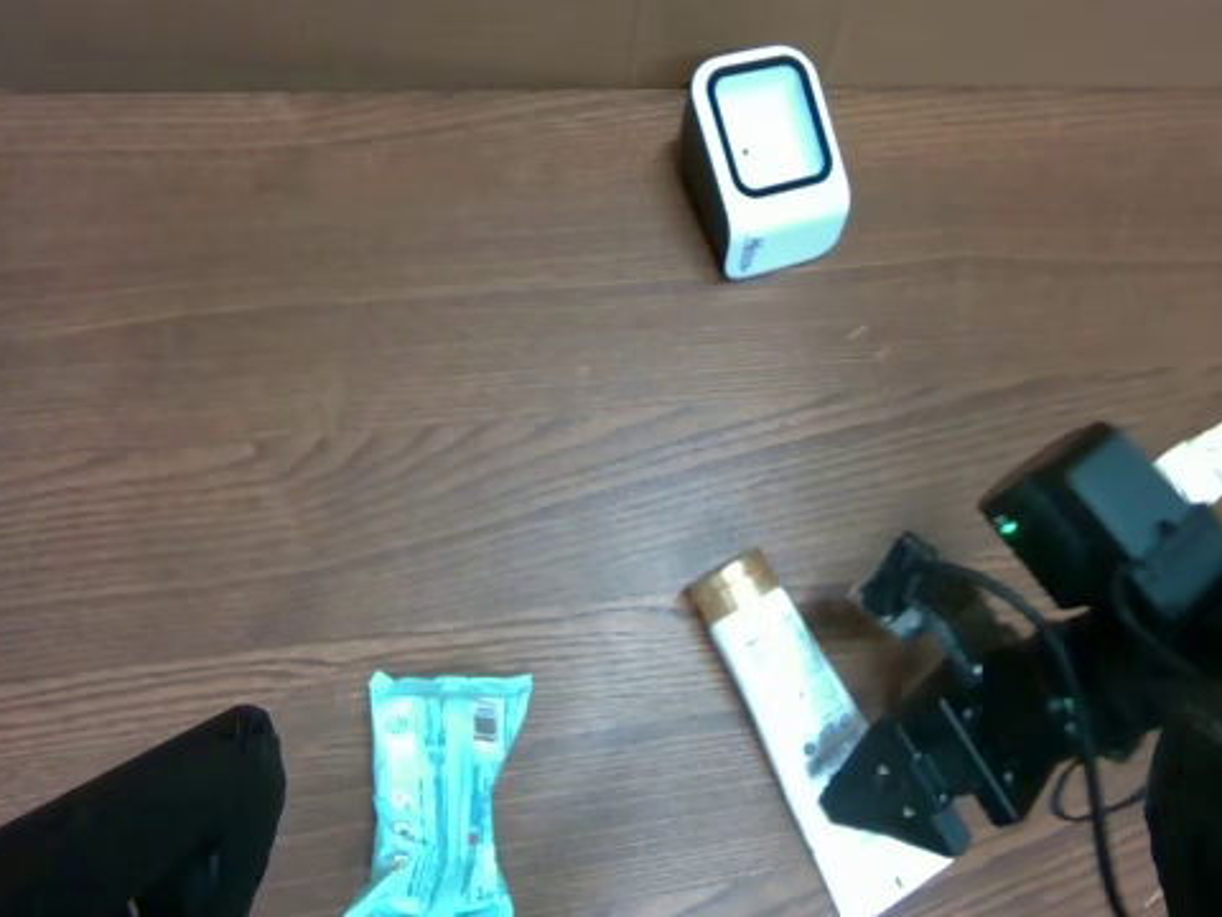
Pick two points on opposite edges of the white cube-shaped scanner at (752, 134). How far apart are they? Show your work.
Physical size ≈ 13.9 cm
Endpoints: (729, 53), (790, 263)
Apparent size = √((790 - 729)² + (263 - 53)²) = 219 px
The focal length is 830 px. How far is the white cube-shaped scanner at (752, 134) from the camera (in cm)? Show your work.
Distance from the camera = focal length · physical size / apparent size = 830 · 13.9 / 219 = 52.7 cm
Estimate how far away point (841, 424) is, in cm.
56.1
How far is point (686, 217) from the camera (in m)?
0.590
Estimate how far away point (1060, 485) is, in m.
0.326
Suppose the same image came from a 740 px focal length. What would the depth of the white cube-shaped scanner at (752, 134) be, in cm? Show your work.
Distance from the camera = focal length · physical size / apparent size = 740 · 13.9 / 219 = 47.0 cm
